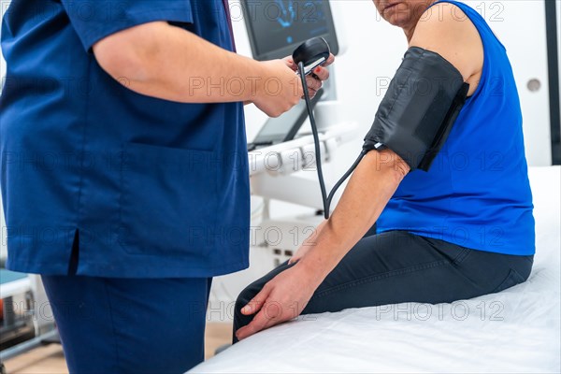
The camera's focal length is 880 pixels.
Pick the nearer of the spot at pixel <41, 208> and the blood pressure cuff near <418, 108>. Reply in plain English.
The spot at pixel <41, 208>, I think.
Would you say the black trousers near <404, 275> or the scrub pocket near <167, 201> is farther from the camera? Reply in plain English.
It's the black trousers.
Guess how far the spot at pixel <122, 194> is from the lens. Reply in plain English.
About 1.35 m from the camera.
